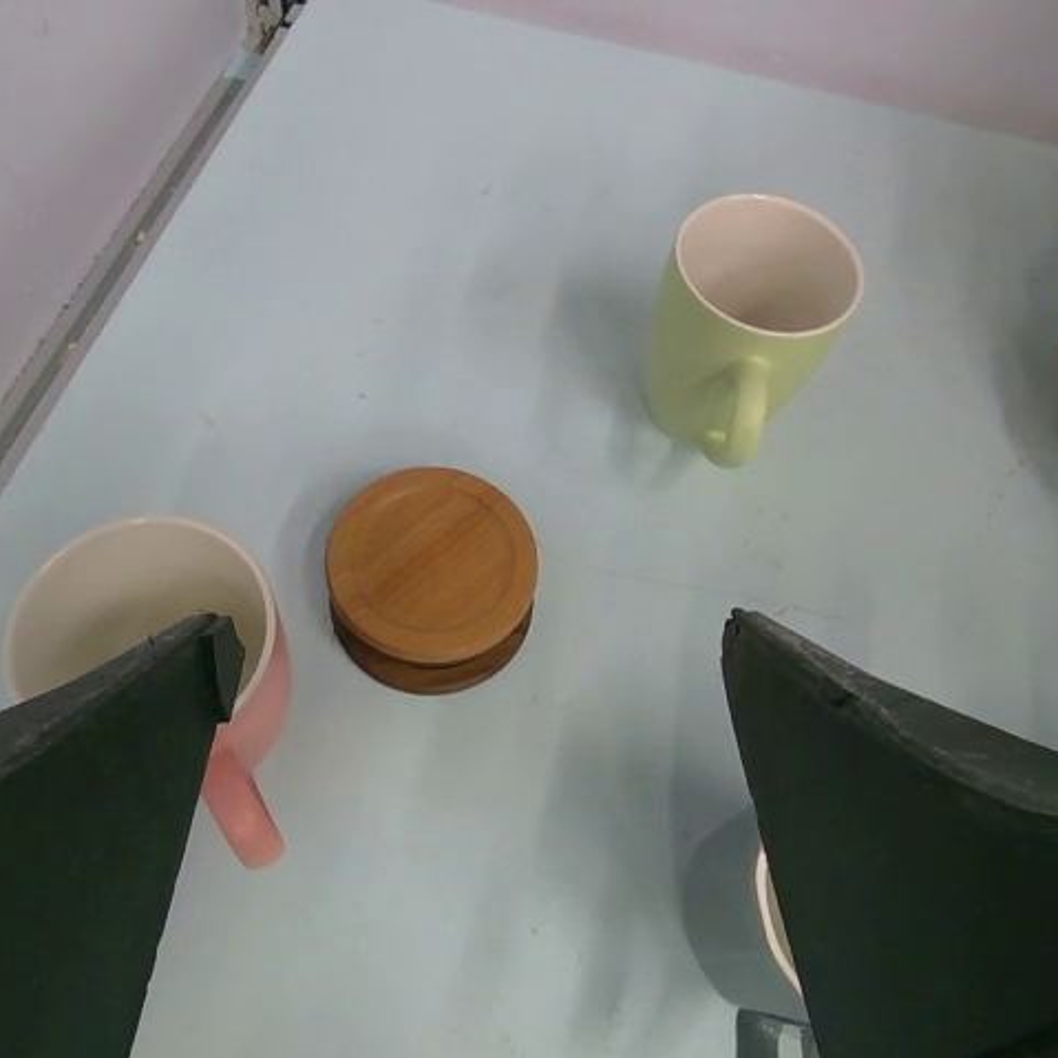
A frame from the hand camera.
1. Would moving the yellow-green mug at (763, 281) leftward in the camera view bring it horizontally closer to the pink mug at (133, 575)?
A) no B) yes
B
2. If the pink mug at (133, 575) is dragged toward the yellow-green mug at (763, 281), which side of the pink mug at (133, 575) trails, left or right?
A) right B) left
B
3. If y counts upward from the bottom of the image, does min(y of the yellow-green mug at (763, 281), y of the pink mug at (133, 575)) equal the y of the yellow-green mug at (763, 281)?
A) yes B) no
B
